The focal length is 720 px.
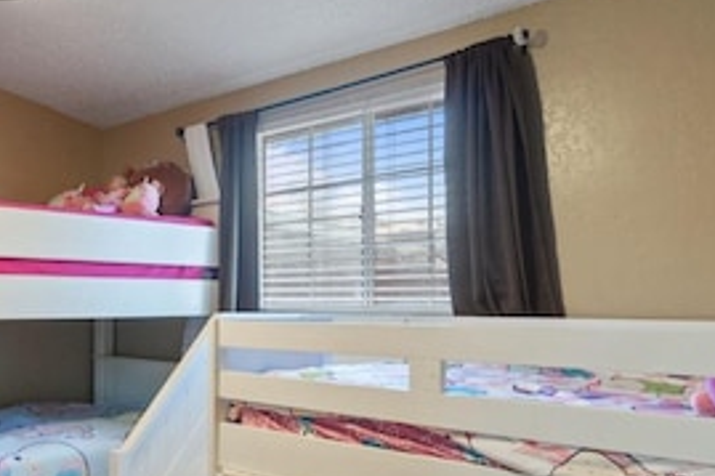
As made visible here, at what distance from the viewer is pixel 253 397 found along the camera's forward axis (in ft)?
6.25

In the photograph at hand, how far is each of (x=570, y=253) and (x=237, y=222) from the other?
1.41 meters

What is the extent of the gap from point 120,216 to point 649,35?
191cm

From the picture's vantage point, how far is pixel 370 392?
1.72 metres

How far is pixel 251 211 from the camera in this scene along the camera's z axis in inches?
132

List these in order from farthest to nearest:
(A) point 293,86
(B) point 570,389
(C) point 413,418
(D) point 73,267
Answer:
(A) point 293,86 → (D) point 73,267 → (B) point 570,389 → (C) point 413,418

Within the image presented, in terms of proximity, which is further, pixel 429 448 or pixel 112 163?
pixel 112 163

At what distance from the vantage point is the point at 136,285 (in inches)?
115

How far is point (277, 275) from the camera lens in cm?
338

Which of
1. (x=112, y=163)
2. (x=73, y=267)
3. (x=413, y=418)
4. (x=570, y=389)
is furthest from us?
(x=112, y=163)

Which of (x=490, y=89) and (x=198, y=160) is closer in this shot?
(x=490, y=89)

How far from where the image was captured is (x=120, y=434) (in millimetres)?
2859

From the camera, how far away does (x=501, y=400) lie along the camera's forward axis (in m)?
1.59

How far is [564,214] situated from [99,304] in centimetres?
171

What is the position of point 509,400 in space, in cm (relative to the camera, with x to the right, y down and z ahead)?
(29, 34, 158)

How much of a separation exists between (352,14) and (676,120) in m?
1.12

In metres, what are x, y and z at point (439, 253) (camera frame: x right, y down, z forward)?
(0.28, 0.07, 2.94)

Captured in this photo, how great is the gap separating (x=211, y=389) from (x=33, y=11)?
1.84m

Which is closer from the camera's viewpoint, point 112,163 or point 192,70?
point 192,70

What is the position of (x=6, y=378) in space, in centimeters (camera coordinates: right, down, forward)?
(-185, 74, 343)

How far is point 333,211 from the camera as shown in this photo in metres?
3.26

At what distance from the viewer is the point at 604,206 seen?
8.64 feet

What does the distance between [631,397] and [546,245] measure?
90cm
